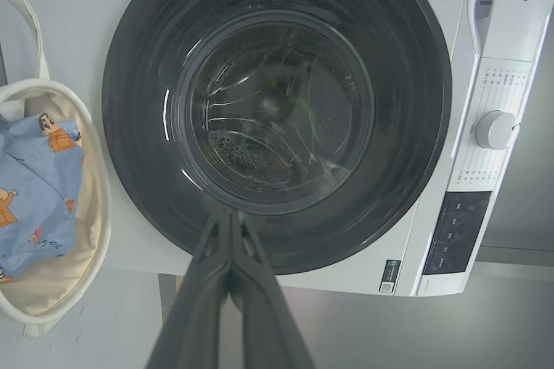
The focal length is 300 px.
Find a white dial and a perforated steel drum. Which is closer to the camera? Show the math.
White dial: at (494, 130), depth ≈ 44.4 cm
Perforated steel drum: at (277, 118), depth ≈ 49.3 cm
Compare the depths: 44.4 < 49.3
Closer: white dial
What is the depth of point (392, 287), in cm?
54.6
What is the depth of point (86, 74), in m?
0.482
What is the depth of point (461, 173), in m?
0.470
